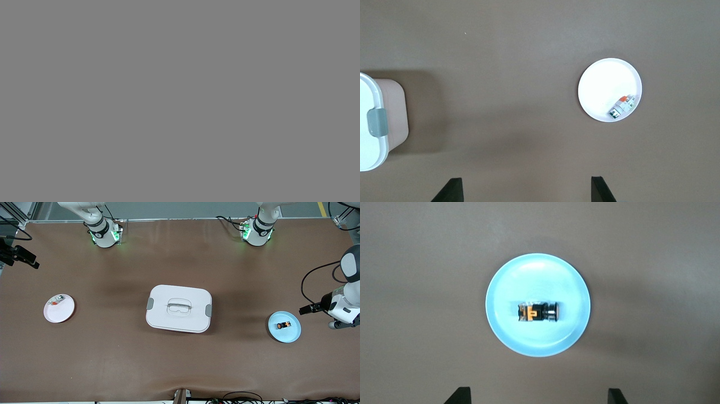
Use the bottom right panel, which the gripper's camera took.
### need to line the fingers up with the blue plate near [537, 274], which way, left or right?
Left

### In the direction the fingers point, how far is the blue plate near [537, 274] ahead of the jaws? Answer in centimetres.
Roughly 25.4 centimetres

